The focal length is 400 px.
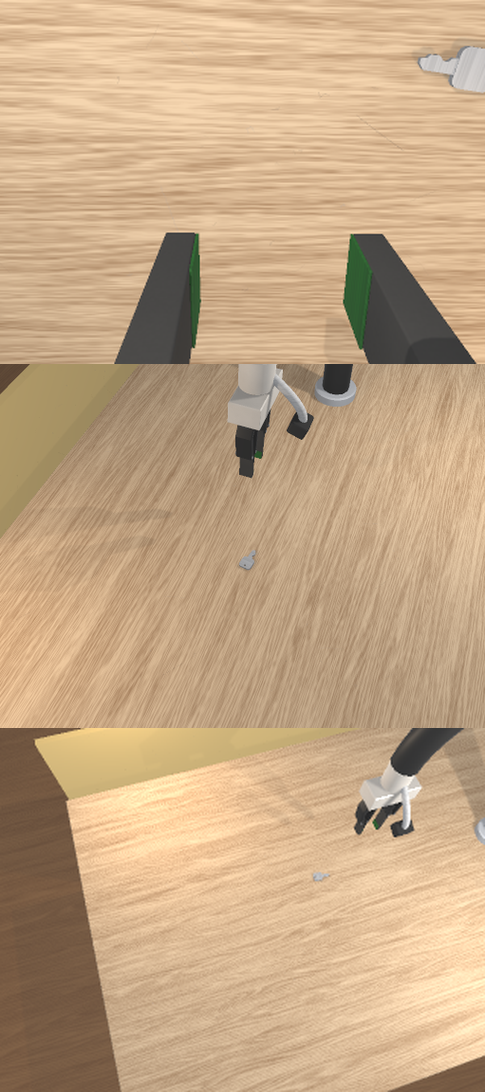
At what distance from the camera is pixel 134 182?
9.06 inches

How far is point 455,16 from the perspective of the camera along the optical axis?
19.4cm

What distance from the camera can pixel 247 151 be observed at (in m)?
0.22

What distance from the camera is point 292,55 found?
20.1 cm

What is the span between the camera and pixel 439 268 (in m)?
0.27

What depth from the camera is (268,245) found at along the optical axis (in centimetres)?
25.3

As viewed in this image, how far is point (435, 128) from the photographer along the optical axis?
8.71 inches
